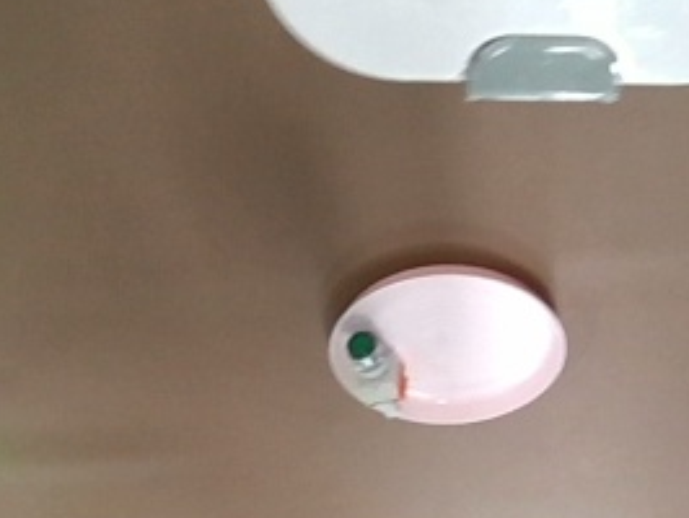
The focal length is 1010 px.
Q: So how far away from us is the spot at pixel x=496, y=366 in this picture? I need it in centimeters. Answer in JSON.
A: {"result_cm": 80.5}
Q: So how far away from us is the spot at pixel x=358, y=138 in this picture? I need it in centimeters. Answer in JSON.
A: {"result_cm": 66.2}
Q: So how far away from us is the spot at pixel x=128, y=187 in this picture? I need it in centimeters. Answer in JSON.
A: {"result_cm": 70.1}
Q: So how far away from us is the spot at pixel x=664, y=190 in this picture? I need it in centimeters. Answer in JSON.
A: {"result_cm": 67.8}
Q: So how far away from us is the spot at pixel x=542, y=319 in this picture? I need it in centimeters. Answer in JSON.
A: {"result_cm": 75.6}
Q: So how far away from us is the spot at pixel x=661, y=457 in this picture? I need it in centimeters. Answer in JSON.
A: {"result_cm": 90.0}
